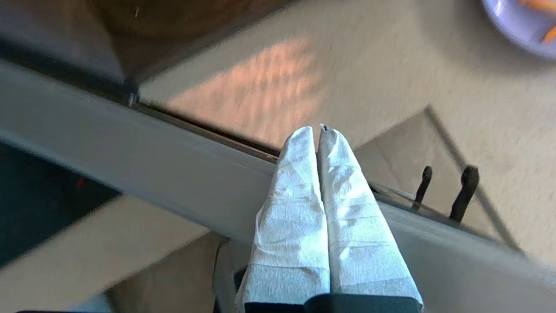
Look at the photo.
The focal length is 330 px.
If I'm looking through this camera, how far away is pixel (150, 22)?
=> roughly 40.7 centimetres
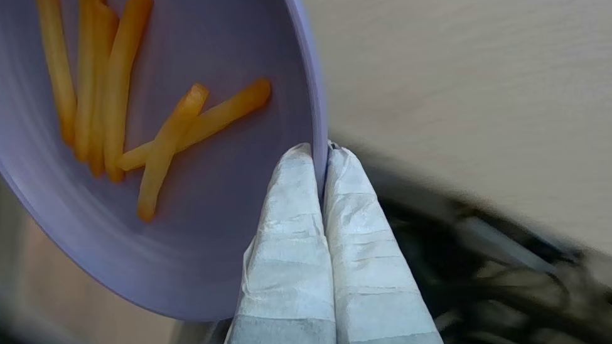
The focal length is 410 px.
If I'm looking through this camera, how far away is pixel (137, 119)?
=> roughly 22.3 centimetres
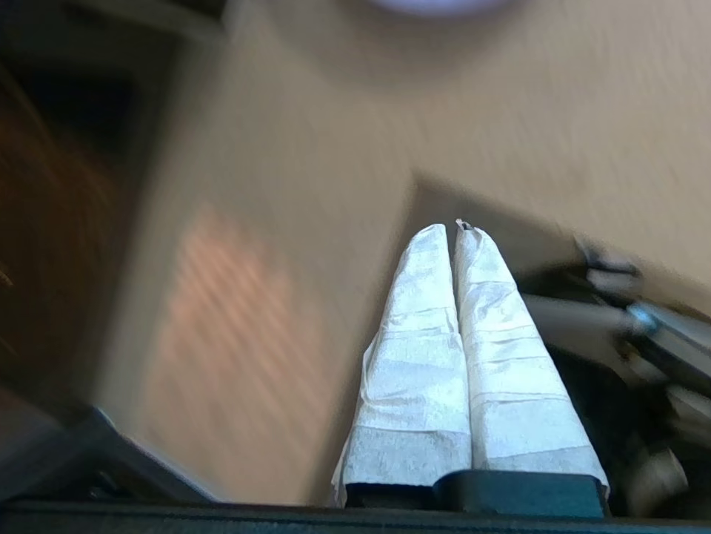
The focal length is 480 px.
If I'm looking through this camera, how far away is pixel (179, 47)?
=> roughly 33.5 centimetres
